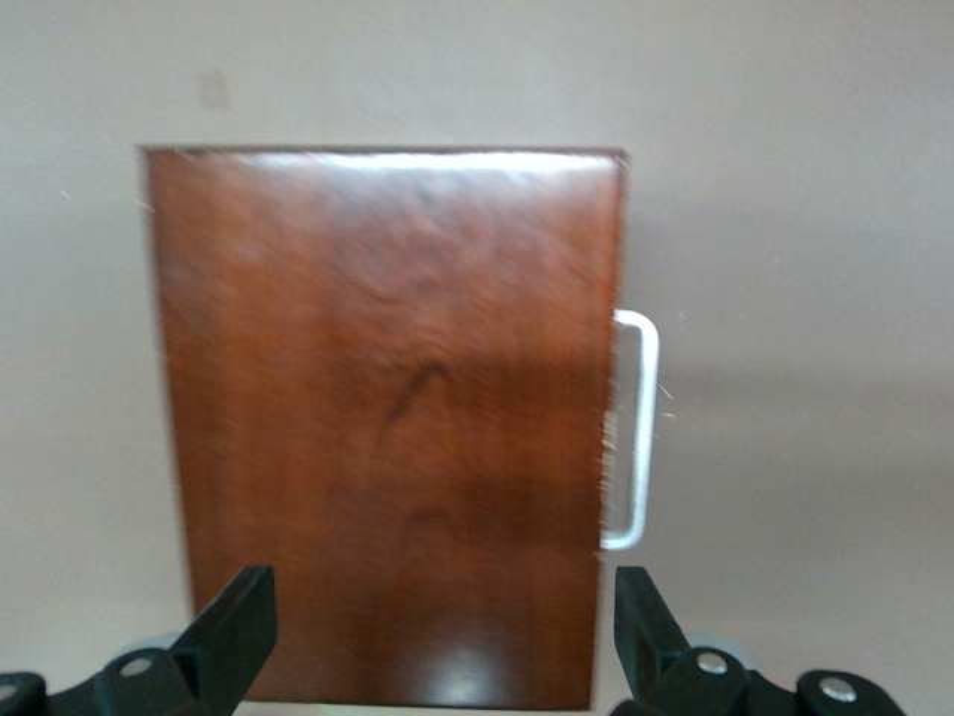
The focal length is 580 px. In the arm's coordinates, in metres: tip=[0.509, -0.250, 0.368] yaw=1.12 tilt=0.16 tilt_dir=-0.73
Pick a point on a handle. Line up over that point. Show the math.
Handle: pixel (614, 540)
Spot straight below the gripper: (476, 403)
Error right in the image ≈ 0.121 m
Error up in the image ≈ -0.206 m
Image right, in the arm's axes = (cos(yaw), sin(yaw)) = (cos(1.12), sin(1.12)) = (0.436, 0.900)
Image up, in the arm's axes = (-sin(yaw), cos(yaw)) = (-0.900, 0.436)
Move = error right × image right + error up × image up = 0.121 × (0.436, 0.900) + (-0.206) × (-0.900, 0.436) = (0.238, 0.019) m
Goal = tip + move = (0.509, -0.250) + (0.238, 0.019) = (0.747, -0.231) m
Length of the move = √(0.238² + 0.019²) = 0.239 m
Lined up before moving (within 0.02 m)? 0.239 ≥ 0.02, so no
